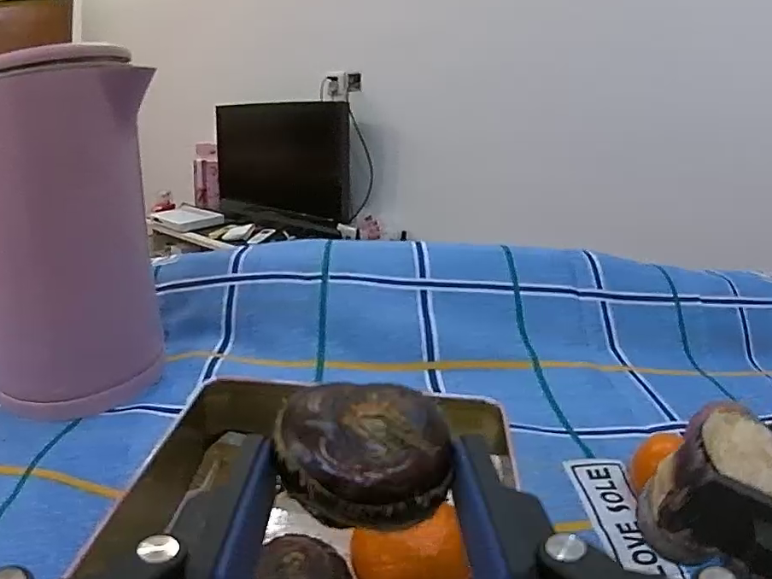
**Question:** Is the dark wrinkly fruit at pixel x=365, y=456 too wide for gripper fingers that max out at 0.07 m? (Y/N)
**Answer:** N.

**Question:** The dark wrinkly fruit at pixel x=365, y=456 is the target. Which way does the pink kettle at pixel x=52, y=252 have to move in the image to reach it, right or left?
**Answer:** Right.

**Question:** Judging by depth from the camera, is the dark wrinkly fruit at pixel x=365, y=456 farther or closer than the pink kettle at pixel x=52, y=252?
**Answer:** Closer.

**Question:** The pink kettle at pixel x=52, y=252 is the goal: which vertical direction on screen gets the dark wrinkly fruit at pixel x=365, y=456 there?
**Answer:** Up.

